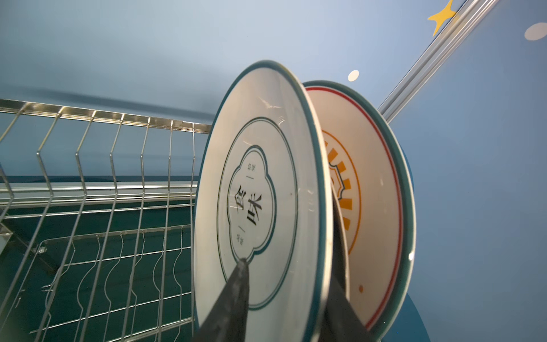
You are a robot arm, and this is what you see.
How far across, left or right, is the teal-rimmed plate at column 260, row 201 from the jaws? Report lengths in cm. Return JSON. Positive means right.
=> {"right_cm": -1.2}
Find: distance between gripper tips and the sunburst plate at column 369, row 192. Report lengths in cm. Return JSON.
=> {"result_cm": 7.7}
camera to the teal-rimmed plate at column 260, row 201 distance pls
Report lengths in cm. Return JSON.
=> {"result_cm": 15.5}
